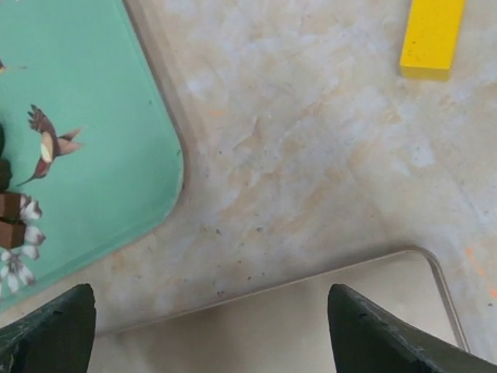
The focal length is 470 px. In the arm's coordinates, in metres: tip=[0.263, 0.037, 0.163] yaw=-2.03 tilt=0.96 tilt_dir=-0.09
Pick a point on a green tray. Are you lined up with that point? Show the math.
Green tray: at (52, 23)
Spot straight below the gripper: (329, 261)
Offset right in the picture: about -0.214 m
Offset up in the picture: about 0.180 m
Picture right, in the arm's axes = (cos(yaw), sin(yaw)) = (cos(-2.03), sin(-2.03)) = (-0.443, -0.896)
Picture up, in the arm's axes = (-sin(yaw), cos(yaw)) = (0.896, -0.443)
Move = offset right * picture right + offset up * picture up = -0.214 * (-0.443, -0.896) + 0.180 * (0.896, -0.443) = (0.256, 0.112) m
Goal = tip + move = (0.263, 0.037) + (0.256, 0.112) = (0.519, 0.149) m
Length of the move = sqrt(0.256^2 + 0.112^2) = 0.279 m
Lined up (within 0.02 m)? 0.279 >= 0.02, so no
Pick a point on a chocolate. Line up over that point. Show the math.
Chocolate: at (4, 234)
Spot straight below the gripper: (329, 261)
Offset right in the picture: about -0.256 m
Offset up in the picture: about 0.015 m
Picture right, in the arm's axes = (cos(yaw), sin(yaw)) = (cos(-2.03), sin(-2.03)) = (-0.443, -0.896)
Picture up, in the arm's axes = (-sin(yaw), cos(yaw)) = (0.896, -0.443)
Move = offset right * picture right + offset up * picture up = -0.256 * (-0.443, -0.896) + 0.015 * (0.896, -0.443) = (0.127, 0.223) m
Goal = tip + move = (0.263, 0.037) + (0.127, 0.223) = (0.390, 0.260) m
Length of the move = sqrt(0.127^2 + 0.223^2) = 0.257 m
Lined up before moving (within 0.02 m)? 0.257 >= 0.02, so no
